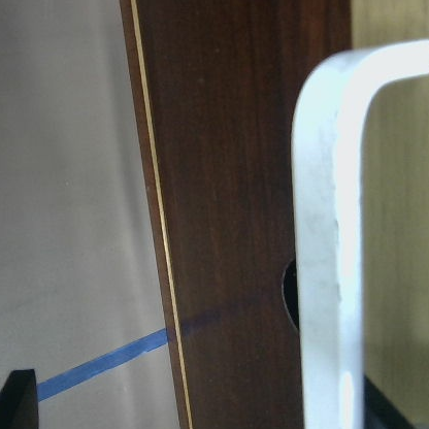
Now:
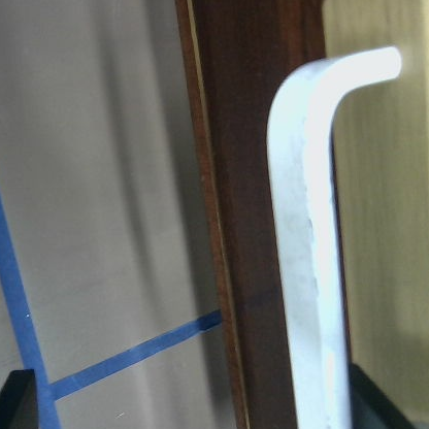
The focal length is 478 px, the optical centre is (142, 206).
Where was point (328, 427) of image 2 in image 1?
moved
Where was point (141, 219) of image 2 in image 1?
[77, 233]
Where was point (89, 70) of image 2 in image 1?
[16, 69]
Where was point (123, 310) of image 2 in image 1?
[55, 332]
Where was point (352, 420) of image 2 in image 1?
on the gripper
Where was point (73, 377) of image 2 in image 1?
out of view
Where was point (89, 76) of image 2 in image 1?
[16, 75]
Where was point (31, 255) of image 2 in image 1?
out of view
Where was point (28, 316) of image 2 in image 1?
out of view
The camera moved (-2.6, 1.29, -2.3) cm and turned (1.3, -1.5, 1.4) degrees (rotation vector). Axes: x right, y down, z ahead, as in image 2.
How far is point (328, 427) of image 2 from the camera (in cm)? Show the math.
Same point in image 1: it moved, so can't triangulate
Estimated depth ≈ 13.2 cm
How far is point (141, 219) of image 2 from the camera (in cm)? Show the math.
Same point in image 1: (77, 233)
Lens distortion: small
With the camera's turn undone = (77, 233) rotated by (-1.3, 1.5, -1.4) degrees = (90, 245)
Shift in x = 90 − 141 = -51 px
Pixels from centre = 90 − 142 = -52 px
Depth = (focal length × move right − pixels from centre × move ahead) / shift = (478 × (-2.6) − (-52) × (-2.3)) / (-51) = (-1242.8 − 119.6) / (-51) = -1362.4 / (-51) = 26.7 cm
